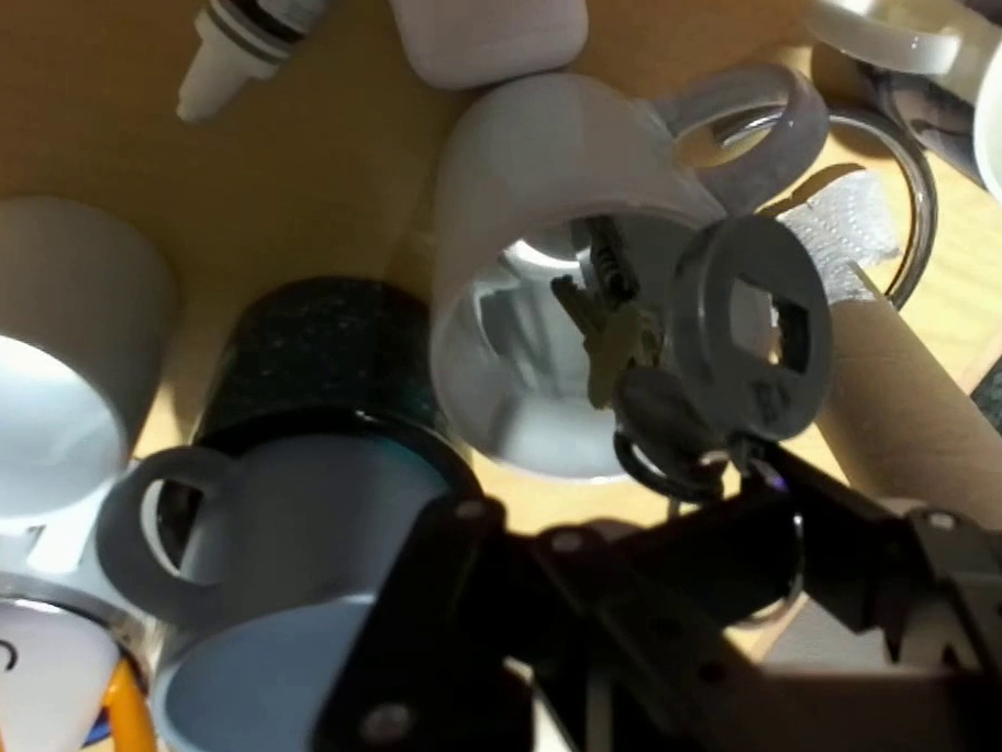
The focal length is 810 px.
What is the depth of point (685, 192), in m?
0.202
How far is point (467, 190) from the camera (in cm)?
22.3
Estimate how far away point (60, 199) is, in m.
0.272
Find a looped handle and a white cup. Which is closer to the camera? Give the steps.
Looped handle: pixel (745, 183), depth ≈ 20.7 cm
White cup: pixel (42, 289), depth ≈ 23.4 cm
Compare the depths: 20.7 < 23.4
Closer to the camera: looped handle
